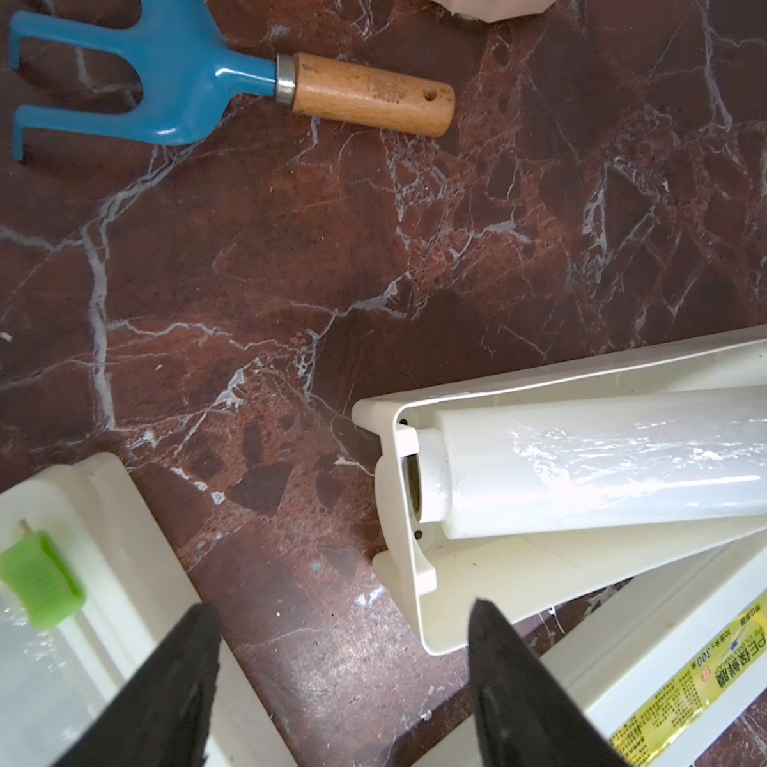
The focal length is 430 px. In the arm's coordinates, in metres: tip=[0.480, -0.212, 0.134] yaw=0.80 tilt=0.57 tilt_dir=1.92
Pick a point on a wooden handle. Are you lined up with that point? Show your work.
Wooden handle: at (346, 91)
Going straight down, the gripper lands at: (277, 502)
Offset right in the picture ≈ 0.029 m
Offset up in the picture ≈ 0.177 m
Picture right, in the arm's axes = (cos(yaw), sin(yaw)) = (cos(0.80), sin(0.80)) = (0.697, 0.717)
Picture up, in the arm's axes = (-sin(yaw), cos(yaw)) = (-0.717, 0.697)
Move = offset right · picture right + offset up · picture up = 0.029 · (0.697, 0.717) + 0.177 · (-0.717, 0.697) = (-0.107, 0.144) m
Target = tip + move = (0.480, -0.212) + (-0.107, 0.144) = (0.373, -0.068) m
Distance to move = √((-0.107)² + 0.144²) = 0.179 m
Lined up (within 0.02 m)? 0.179 ≥ 0.02, so no
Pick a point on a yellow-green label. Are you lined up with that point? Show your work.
Yellow-green label: at (721, 661)
Going straight down, the gripper lands at: (277, 502)
Offset right in the picture ≈ 0.249 m
Offset up in the picture ≈ -0.096 m
Picture right, in the arm's axes = (cos(yaw), sin(yaw)) = (cos(0.80), sin(0.80)) = (0.697, 0.717)
Picture up, in the arm's axes = (-sin(yaw), cos(yaw)) = (-0.717, 0.697)
Move = offset right · picture right + offset up · picture up = 0.249 · (0.697, 0.717) + (-0.096) · (-0.717, 0.697) = (0.242, 0.112) m
Target = tip + move = (0.480, -0.212) + (0.242, 0.112) = (0.722, -0.100) m
Distance to move = √(0.242² + 0.112²) = 0.267 m
Lined up (within 0.02 m)? 0.267 ≥ 0.02, so no
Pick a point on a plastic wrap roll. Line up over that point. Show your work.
Plastic wrap roll: at (708, 454)
Going straight down, the gripper lands at: (277, 502)
Offset right in the picture ≈ 0.163 m
Offset up in the picture ≈ 0.024 m
Picture right, in the arm's axes = (cos(yaw), sin(yaw)) = (cos(0.80), sin(0.80)) = (0.697, 0.717)
Picture up, in the arm's axes = (-sin(yaw), cos(yaw)) = (-0.717, 0.697)
Move = offset right · picture right + offset up · picture up = 0.163 · (0.697, 0.717) + 0.024 · (-0.717, 0.697) = (0.096, 0.134) m
Target = tip + move = (0.480, -0.212) + (0.096, 0.134) = (0.576, -0.078) m
Distance to move = √(0.096² + 0.134²) = 0.165 m
Lined up to begin with (within 0.02 m)? 0.165 ≥ 0.02, so no
